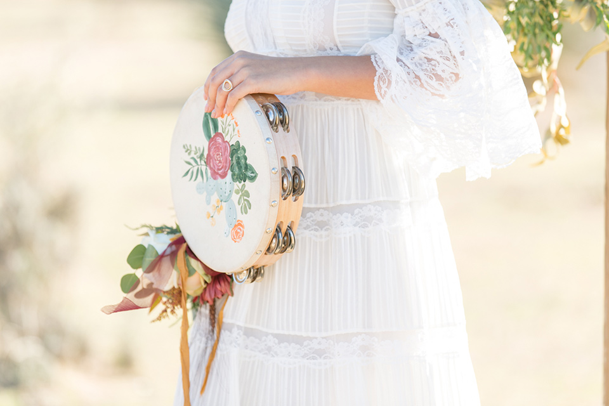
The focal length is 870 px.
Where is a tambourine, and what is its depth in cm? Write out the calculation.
Location: (236, 183)
Edges: (238, 101), (244, 280)
Apparent span = √((244 − 238)² + (280 − 101)²) = 179 px
Real span ≈ 24.4 cm
Distance = focal length × real span ÷ apparent span = 870 × 24.4 ÷ 179 = 118.6 cm
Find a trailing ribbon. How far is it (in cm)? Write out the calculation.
Location: (216, 344)
Edges: (202, 394), (227, 296)
Apparent span = √((227 − 202)² + (394 − 296)²) = 101 px
Real span ≈ 14.6 cm
Distance = focal length × real span ÷ apparent span = 870 × 14.6 ÷ 101 = 125.8 cm
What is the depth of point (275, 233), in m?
1.148
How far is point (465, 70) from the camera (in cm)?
114.4
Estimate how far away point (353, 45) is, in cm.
121.4
